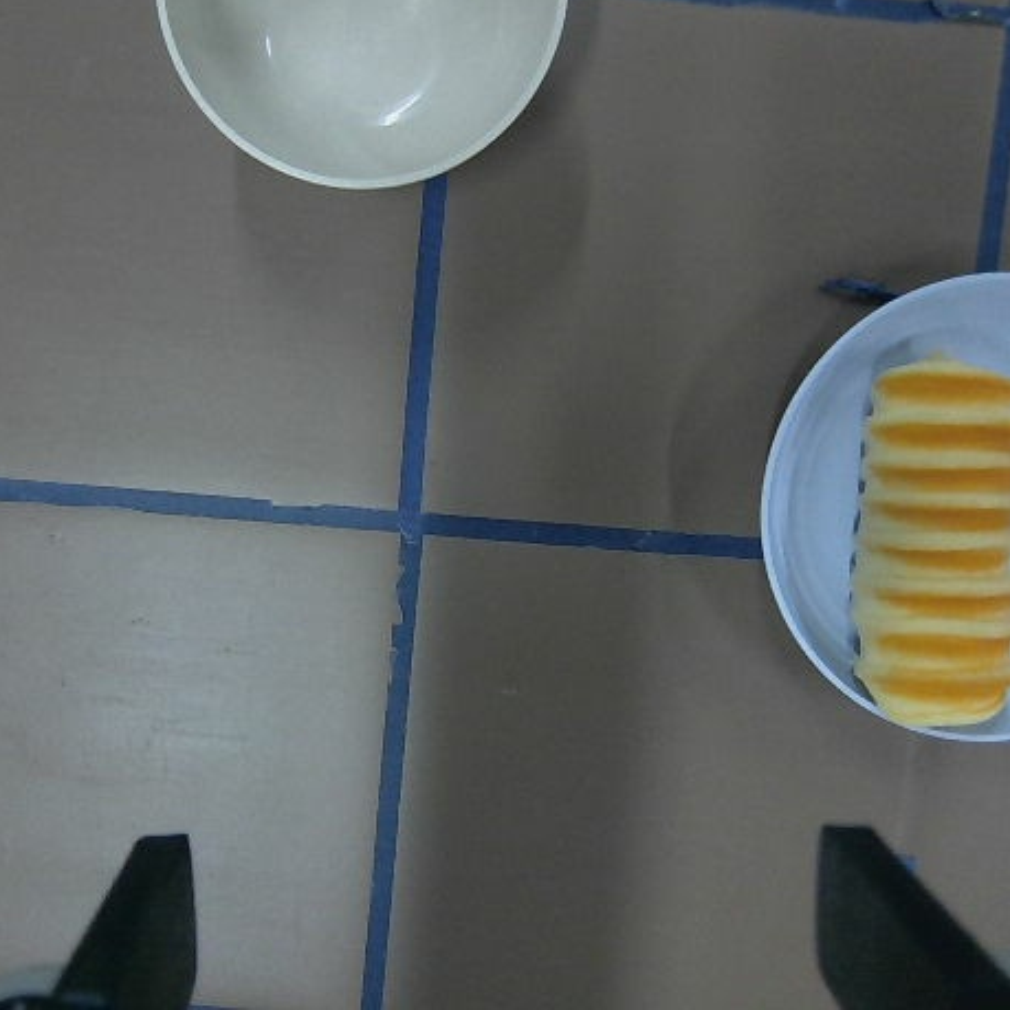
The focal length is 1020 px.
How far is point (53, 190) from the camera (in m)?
0.447
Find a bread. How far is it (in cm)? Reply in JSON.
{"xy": [938, 586], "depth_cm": 41.0}
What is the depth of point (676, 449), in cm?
45.7
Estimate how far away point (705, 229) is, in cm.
44.8
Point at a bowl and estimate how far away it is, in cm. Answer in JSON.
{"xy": [353, 69], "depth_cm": 43.5}
